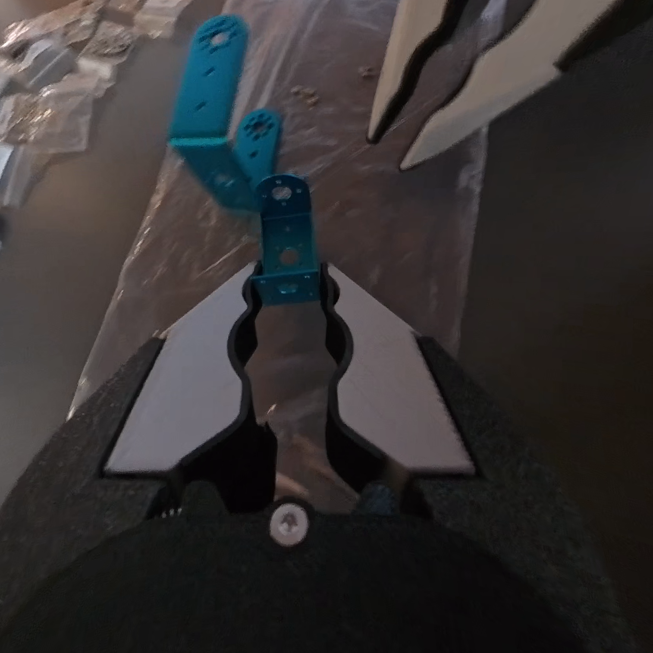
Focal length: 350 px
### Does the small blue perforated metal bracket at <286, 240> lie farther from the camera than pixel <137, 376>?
yes

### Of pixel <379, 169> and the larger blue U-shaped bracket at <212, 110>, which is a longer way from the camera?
pixel <379, 169>

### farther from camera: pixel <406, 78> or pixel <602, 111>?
pixel <602, 111>

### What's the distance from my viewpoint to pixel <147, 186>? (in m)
0.192 m

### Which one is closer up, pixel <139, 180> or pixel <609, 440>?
pixel <609, 440>

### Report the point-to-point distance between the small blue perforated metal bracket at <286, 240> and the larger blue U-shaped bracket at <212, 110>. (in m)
0.059 m

